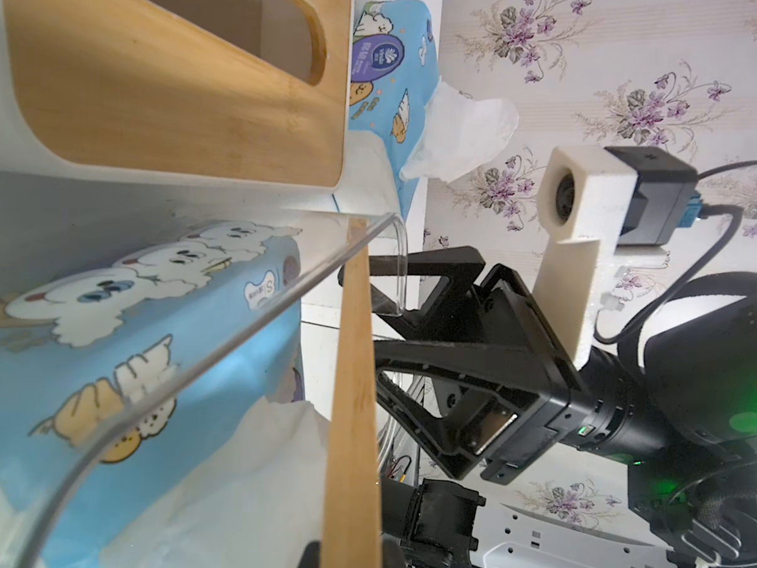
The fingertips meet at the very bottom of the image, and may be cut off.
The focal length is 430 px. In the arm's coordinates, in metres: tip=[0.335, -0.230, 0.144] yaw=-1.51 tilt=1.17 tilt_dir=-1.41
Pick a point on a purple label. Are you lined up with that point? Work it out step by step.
Purple label: at (377, 51)
Going straight down, the gripper lands at: (131, 472)
Offset right in the image ≈ 0.277 m
Offset up in the image ≈ 0.137 m
Image right, in the arm's axes = (cos(yaw), sin(yaw)) = (cos(-1.51), sin(-1.51)) = (0.061, -0.998)
Image up, in the arm's axes = (-sin(yaw), cos(yaw)) = (0.998, 0.061)
Move = offset right · image right + offset up · image up = 0.277 · (0.061, -0.998) + 0.137 · (0.998, 0.061) = (0.154, -0.268) m
Target = tip + move = (0.335, -0.230) + (0.154, -0.268) = (0.489, -0.498) m
Length of the move = √(0.154² + (-0.268)²) = 0.309 m
Lined up (within 0.02 m)? 0.309 ≥ 0.02, so no
